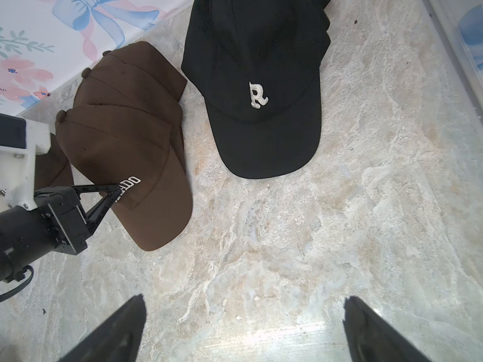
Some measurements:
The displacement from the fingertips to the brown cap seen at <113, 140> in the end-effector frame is eighteen centimetres left, one centimetre up and twenty-two centimetres forward.
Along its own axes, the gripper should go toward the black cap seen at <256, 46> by one centimetre right and twelve centimetres up.
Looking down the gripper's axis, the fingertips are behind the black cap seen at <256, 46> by twenty-two centimetres.
